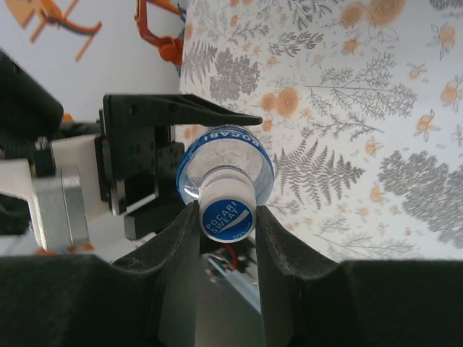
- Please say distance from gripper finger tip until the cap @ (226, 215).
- 0.7 inches
